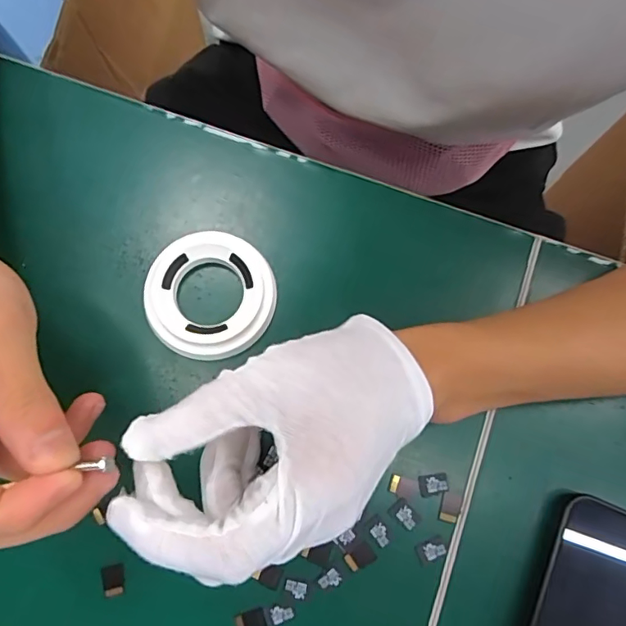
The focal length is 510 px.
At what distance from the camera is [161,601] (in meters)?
0.251

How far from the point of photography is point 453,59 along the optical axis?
0.332 m

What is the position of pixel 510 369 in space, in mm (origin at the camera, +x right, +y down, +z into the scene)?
(98, 28, 255)

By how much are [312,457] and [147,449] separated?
62 millimetres

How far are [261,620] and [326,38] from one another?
1.209ft

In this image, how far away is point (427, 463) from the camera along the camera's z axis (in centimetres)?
27.8

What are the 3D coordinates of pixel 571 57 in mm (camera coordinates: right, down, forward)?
(144, -142, 293)

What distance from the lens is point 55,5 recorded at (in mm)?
852

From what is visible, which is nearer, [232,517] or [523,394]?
[232,517]

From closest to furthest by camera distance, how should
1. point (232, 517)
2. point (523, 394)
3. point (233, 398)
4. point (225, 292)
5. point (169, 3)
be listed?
point (232, 517), point (233, 398), point (523, 394), point (225, 292), point (169, 3)

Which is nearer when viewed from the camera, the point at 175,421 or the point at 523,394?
the point at 175,421

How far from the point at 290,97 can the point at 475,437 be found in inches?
13.47

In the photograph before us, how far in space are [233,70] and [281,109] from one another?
0.272 ft

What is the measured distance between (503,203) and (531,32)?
0.273 m

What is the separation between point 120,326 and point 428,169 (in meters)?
0.319

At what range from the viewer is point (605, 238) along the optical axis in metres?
0.640

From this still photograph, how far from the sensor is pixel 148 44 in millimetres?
818

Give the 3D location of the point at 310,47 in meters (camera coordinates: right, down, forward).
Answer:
(-0.002, -0.194, 0.379)

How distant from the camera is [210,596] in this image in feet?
0.830

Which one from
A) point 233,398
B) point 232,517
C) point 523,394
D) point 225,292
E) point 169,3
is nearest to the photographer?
point 232,517

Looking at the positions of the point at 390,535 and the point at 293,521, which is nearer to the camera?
the point at 293,521

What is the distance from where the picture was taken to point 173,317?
278 mm

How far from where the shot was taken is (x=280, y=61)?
402 mm
